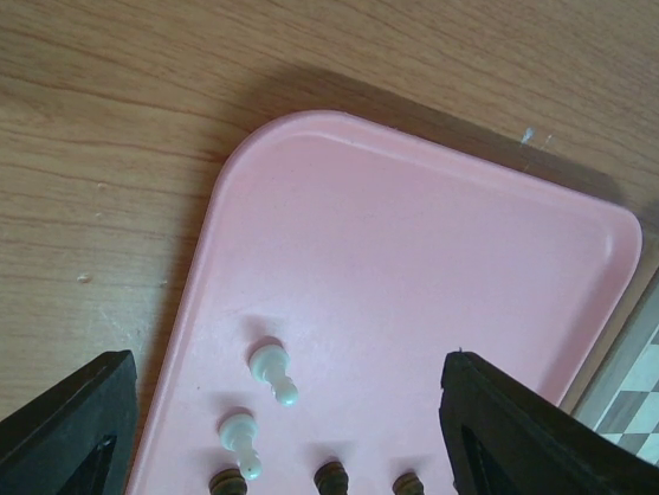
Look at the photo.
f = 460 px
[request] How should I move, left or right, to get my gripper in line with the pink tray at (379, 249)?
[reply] right
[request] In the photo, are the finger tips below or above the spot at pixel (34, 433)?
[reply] Above
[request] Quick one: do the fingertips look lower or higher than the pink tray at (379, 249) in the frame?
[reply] Lower
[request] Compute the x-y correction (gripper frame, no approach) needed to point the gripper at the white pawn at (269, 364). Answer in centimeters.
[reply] left by 0.8; down by 5.3
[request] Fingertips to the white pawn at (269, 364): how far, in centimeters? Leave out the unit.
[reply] 8.2
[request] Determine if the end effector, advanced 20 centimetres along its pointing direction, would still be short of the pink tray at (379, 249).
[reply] Nope
